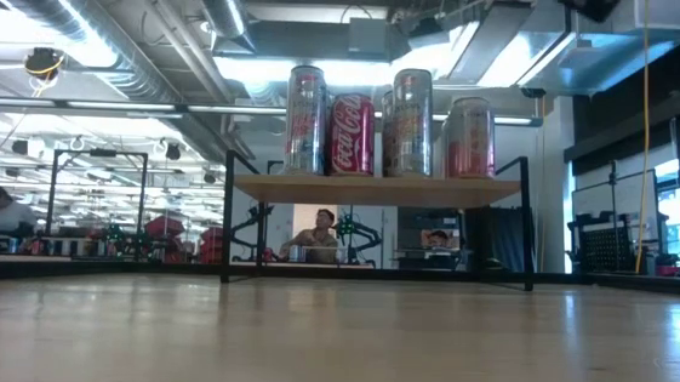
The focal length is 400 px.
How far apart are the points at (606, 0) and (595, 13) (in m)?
0.016
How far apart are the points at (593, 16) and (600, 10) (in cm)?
0.7
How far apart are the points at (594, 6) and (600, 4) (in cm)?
0.6
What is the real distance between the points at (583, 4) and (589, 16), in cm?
1.2
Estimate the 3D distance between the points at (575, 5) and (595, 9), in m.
0.017
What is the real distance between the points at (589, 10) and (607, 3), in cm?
1.8
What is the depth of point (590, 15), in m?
0.356
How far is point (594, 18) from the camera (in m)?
0.356
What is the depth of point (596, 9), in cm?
35.4
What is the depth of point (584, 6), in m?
0.356
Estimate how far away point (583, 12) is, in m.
0.359
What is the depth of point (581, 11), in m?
0.360
